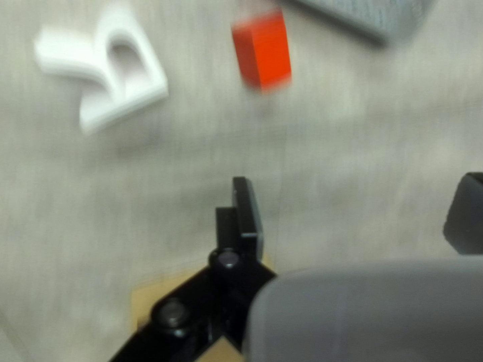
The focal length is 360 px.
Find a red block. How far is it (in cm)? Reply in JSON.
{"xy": [262, 50], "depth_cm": 25.8}
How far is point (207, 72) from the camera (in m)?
0.289
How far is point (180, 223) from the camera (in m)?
0.377
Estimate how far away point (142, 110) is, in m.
0.297
